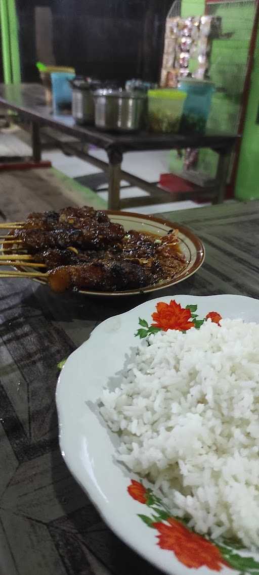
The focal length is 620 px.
Determine the distance from pixel (195, 450) to the green plastic container located at (165, 109).
Answer: 1.73 meters
Where along the depth axis is the green plastic container, counting from the camera?
Answer: 2.51 meters
please estimate depth for the blue plastic bucket located at (196, 104)
Answer: 2.61 meters
Estimate the camera's range to the stainless steel pot located at (120, 109).
Answer: 2.41 meters
Range to pixel (154, 409)?
Answer: 1.16 meters
how far between pixel (227, 10) and the stainless steel pot located at (120, 109)
Answer: 1.23 meters
What's the depth of pixel (195, 450) in this frame?
Answer: 1.11 meters
Estimate the distance between the camera and pixel (227, 10).
Answer: 3.22 meters
